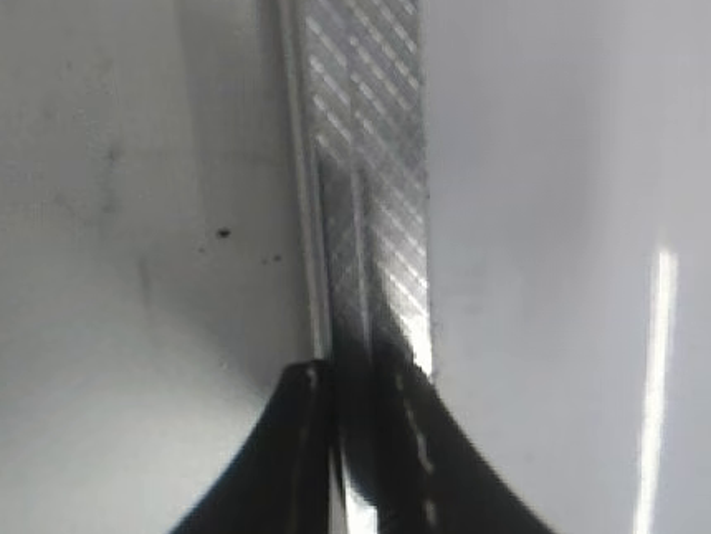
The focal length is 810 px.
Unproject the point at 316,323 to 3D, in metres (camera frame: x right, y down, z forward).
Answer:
(-0.006, 0.008, 0.117)

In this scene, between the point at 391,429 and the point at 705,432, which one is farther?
the point at 705,432

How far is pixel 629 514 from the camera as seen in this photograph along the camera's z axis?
145 mm

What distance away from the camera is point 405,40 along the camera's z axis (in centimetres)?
9.8

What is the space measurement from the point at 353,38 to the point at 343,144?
13mm

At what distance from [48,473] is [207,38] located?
0.067 metres

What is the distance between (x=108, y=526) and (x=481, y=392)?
61mm

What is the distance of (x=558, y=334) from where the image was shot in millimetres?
127

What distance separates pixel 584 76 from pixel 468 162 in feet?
0.066

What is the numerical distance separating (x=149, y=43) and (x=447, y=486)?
6.2 cm

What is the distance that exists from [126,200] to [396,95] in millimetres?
37

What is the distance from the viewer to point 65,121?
9.9 cm

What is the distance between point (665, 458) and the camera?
0.142 metres

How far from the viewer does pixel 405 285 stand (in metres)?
0.110

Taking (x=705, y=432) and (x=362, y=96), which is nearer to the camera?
(x=362, y=96)

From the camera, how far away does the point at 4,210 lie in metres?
0.102

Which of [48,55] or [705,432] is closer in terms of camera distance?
[48,55]

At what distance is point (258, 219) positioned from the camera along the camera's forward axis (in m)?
0.110

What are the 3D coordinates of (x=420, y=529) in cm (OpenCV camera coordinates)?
(0.6, 2.5, 7.9)

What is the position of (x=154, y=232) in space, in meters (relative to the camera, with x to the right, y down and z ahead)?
(-0.027, -0.005, 0.107)

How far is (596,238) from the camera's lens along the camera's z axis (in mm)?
123
